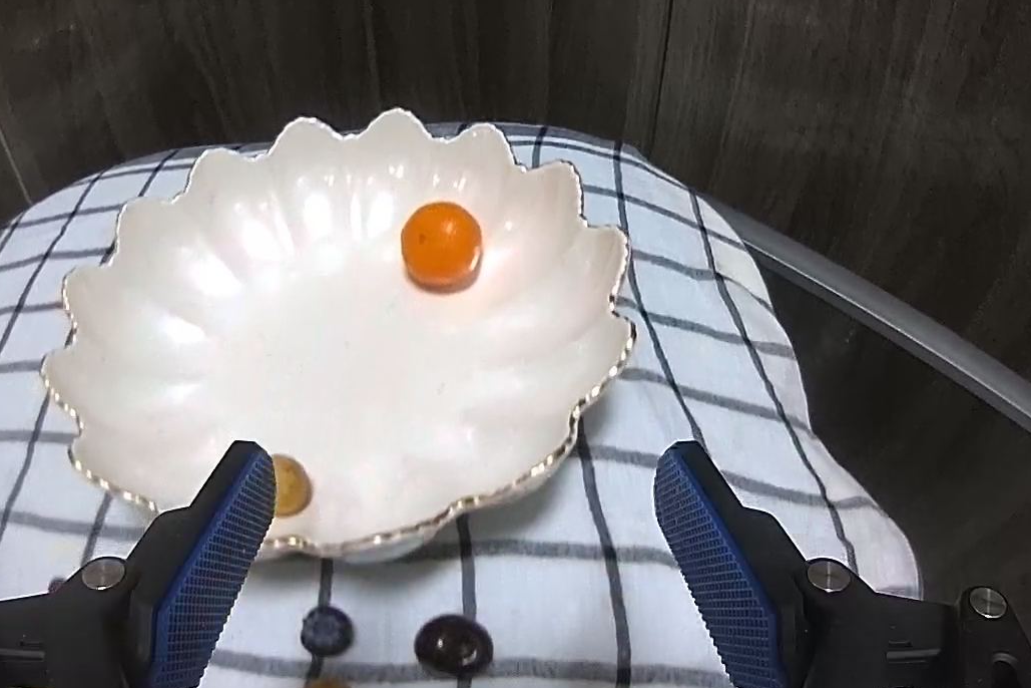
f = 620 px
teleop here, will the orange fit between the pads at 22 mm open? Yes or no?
No.

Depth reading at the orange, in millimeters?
332 mm.

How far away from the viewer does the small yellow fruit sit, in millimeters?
241 mm.

